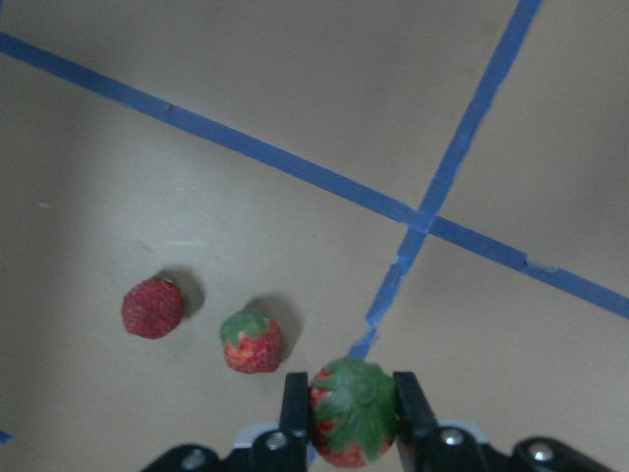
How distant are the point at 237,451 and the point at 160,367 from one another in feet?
0.538

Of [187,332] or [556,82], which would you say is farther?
[187,332]

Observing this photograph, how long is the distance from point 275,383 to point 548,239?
16.3cm

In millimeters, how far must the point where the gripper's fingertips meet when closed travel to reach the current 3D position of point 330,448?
33

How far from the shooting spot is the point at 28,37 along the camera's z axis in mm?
224

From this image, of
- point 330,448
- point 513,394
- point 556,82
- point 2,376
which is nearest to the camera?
point 330,448

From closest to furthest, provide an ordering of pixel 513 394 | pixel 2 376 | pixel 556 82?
1. pixel 556 82
2. pixel 513 394
3. pixel 2 376

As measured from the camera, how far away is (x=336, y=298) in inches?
9.50

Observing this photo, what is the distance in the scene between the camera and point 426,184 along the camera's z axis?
0.221 m

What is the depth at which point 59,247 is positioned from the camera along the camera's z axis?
0.252 meters

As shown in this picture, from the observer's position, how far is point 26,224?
0.822ft

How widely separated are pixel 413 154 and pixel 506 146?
1.69 inches

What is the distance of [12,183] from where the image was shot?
245 mm

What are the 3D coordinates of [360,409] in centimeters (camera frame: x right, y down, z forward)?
(1.3, 4.9, 13.0)

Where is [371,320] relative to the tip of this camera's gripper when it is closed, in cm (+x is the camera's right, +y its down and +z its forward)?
(1.7, -1.4, 8.2)

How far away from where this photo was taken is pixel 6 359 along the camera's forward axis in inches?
10.83

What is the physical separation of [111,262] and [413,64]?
0.613ft

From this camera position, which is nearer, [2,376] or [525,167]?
[525,167]

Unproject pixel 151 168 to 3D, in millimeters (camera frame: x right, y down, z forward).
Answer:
(-84, -35, 234)

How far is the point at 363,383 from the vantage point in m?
0.135

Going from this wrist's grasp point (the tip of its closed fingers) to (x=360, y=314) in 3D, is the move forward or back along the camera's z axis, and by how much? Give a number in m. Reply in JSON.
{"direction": "forward", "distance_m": 0.082}

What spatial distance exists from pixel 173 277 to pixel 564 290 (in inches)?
7.98

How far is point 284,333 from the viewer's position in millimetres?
250

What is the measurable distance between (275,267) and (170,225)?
0.060m

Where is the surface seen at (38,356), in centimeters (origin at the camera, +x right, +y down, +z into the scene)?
(-16.6, 7.1, 27.2)

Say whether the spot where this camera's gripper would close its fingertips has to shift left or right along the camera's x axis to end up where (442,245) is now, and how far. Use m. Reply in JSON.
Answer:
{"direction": "right", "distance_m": 0.051}
